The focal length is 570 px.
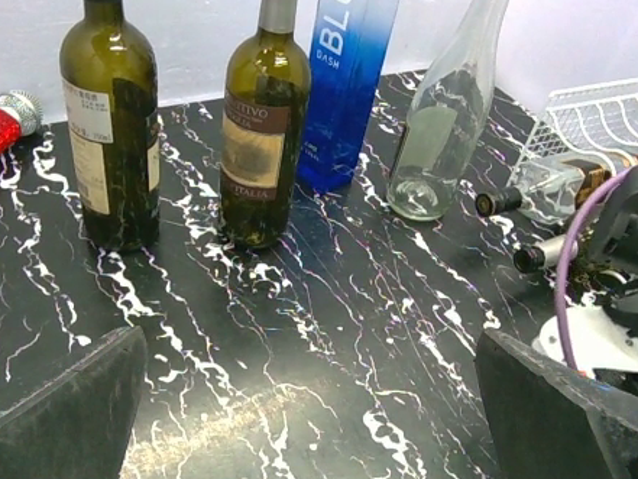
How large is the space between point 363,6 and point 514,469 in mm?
500

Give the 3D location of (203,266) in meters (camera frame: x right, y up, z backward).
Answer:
(-0.115, -0.028, -0.566)

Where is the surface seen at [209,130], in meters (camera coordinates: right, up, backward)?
(-0.142, 0.139, -0.740)

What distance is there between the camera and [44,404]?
0.304 ft

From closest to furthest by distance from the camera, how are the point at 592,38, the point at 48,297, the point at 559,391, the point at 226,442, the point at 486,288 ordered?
the point at 559,391, the point at 226,442, the point at 48,297, the point at 486,288, the point at 592,38

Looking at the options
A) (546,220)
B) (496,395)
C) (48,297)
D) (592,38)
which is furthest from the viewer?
(592,38)

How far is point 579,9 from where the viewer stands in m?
0.866

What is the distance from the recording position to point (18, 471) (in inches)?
3.33

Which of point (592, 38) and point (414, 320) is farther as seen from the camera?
point (592, 38)

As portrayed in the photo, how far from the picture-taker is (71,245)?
0.556 meters

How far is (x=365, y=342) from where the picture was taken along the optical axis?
0.531 metres

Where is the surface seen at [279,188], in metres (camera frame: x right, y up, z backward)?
(-0.037, 0.047, -0.544)

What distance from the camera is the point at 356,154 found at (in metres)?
0.684

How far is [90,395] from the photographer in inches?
4.41

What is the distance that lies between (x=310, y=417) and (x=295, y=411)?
0.042 ft

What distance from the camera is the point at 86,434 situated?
0.109 meters

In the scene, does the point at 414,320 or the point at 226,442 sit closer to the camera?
the point at 226,442

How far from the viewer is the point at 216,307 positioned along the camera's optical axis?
530 mm

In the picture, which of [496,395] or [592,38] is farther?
[592,38]

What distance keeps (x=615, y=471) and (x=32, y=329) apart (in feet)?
1.621

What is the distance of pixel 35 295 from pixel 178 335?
13.5cm

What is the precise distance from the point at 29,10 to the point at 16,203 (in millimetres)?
211

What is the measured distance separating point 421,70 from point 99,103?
2.188ft
